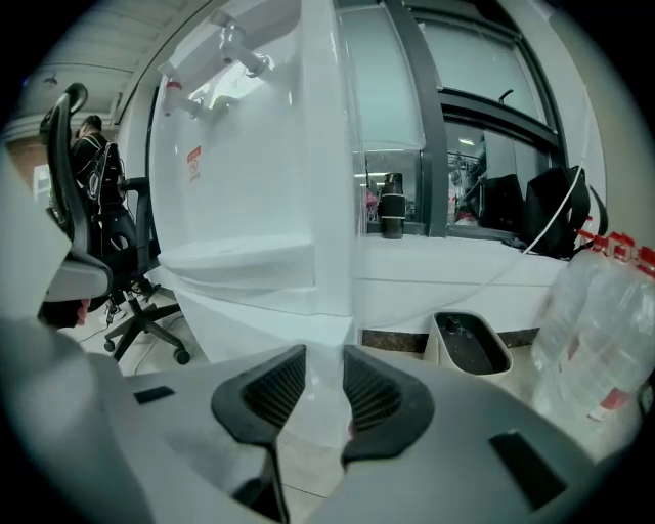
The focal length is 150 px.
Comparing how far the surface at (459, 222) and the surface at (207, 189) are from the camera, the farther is the surface at (459, 222).
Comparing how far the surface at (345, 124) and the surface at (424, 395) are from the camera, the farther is the surface at (345, 124).
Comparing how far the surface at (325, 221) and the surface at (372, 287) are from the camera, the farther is the surface at (372, 287).
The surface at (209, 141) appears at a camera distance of 12.0 cm.
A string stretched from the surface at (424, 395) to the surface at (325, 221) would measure 9.6 cm.
